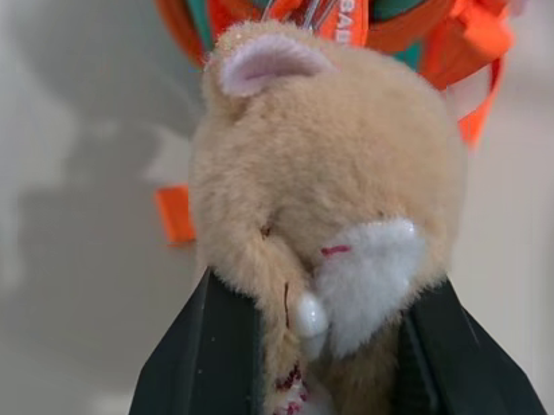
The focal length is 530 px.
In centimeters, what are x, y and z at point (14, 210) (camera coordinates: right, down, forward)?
(-10.0, 0.1, 20.1)

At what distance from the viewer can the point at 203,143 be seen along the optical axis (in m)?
0.081

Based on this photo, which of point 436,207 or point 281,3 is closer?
point 436,207

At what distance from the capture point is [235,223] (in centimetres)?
7.4

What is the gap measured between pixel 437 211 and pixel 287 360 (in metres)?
0.029

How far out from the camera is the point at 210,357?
0.208 feet

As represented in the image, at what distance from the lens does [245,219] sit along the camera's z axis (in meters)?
0.074

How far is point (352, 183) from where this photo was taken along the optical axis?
0.070 m

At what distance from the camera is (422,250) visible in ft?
0.230

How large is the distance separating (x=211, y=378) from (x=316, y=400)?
0.019 meters

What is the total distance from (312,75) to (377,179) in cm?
1.9

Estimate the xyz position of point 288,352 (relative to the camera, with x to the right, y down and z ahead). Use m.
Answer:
(0.002, 0.019, 0.070)

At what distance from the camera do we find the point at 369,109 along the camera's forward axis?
0.243 feet

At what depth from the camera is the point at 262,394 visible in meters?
0.070

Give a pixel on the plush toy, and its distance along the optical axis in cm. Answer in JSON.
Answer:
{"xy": [320, 210], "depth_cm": 7.1}

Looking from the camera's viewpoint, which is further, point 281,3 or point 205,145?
point 281,3
